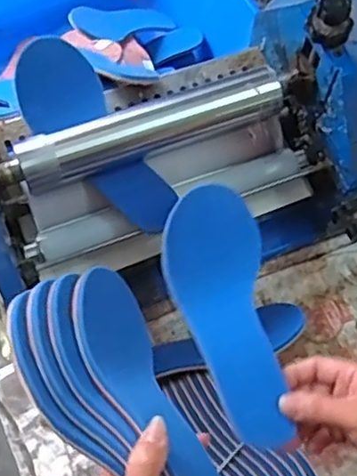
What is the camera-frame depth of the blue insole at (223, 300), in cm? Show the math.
Opposite edges: (201, 185), (246, 444)
Real size across the line of sight ≈ 21.6 cm
Size in pixels = sqrt((246 - 201)^2 + (444 - 185)^2) = 263 px
Focal length ≈ 640 px
Distance = focal length * real size / size in pixels = 640 * 21.6 / 263 = 52.6 cm
